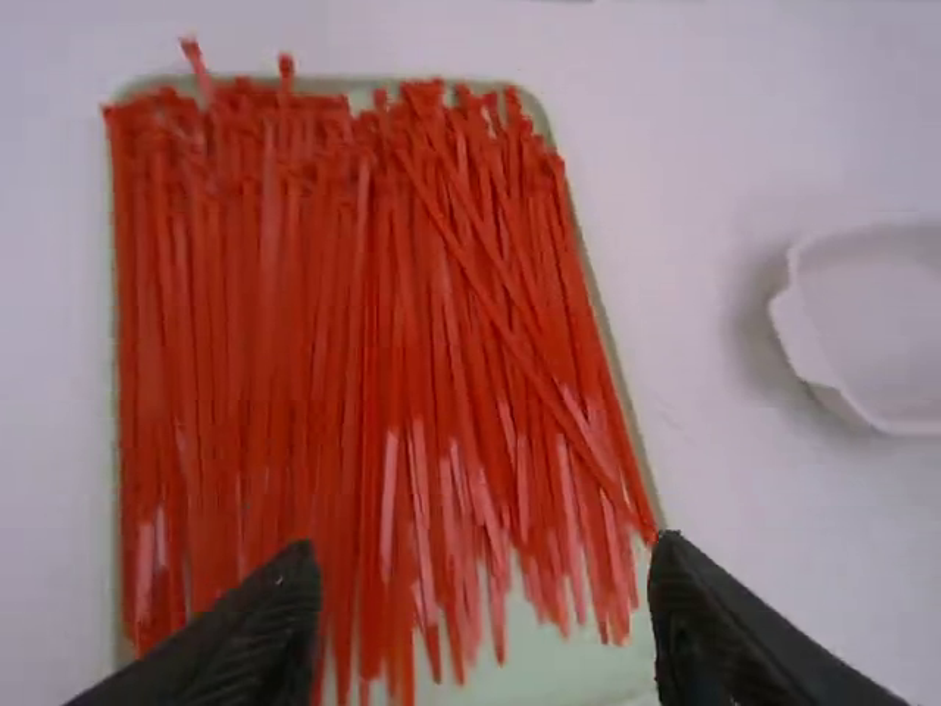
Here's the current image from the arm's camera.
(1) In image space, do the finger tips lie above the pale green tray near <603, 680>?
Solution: Yes.
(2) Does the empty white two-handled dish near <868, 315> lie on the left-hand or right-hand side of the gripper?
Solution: Should be right.
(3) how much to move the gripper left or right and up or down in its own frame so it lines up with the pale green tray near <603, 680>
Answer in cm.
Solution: It's 6 cm right and 19 cm down in the gripper's frame.
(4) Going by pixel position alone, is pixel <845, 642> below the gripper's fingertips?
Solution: Yes.
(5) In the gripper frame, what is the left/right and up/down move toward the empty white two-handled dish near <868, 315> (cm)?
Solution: It's 27 cm right and 8 cm down.
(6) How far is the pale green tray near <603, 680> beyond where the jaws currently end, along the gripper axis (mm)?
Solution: Close to 111 mm.
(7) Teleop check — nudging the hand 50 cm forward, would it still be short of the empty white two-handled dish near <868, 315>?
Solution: no
